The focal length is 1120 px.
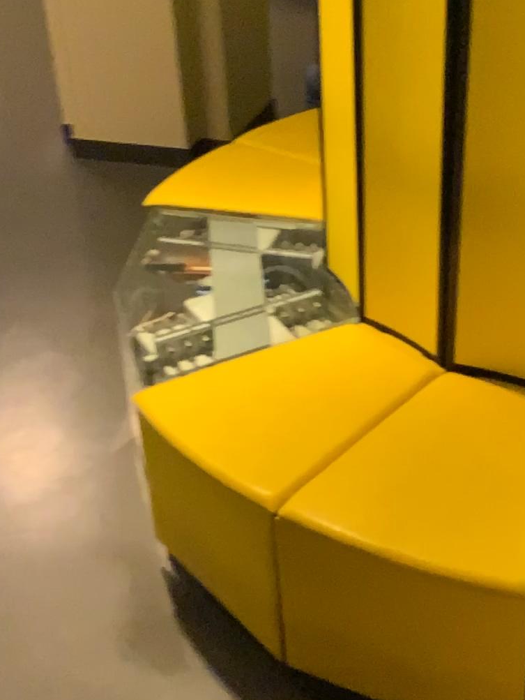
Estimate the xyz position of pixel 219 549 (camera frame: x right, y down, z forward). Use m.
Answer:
(-0.09, 0.41, 2.34)

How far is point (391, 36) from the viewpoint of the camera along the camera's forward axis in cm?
221

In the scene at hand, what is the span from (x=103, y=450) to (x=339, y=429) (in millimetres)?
1015

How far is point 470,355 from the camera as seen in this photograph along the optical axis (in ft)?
8.01

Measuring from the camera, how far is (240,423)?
92.0 inches

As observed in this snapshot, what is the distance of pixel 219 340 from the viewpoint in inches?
107

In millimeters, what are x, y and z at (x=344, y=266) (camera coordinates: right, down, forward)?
(200, -202, 2709)

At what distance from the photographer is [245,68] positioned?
194 inches

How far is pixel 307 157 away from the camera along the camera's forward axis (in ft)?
11.1

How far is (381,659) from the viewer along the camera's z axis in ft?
7.06

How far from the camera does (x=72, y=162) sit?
491cm

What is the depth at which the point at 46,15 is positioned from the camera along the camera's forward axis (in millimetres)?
4543

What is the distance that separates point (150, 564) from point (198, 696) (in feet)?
1.39

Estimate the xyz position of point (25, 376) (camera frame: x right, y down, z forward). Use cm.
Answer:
(-72, 8, 344)
